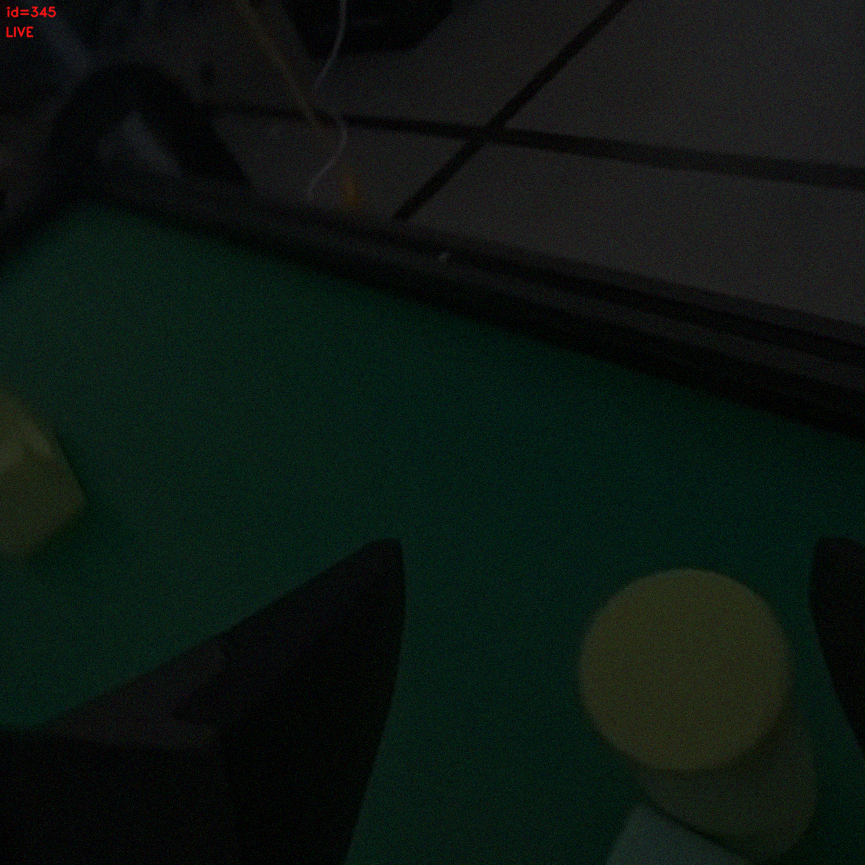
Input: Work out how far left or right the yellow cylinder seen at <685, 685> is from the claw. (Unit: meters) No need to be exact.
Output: I'd say 0.01m right.
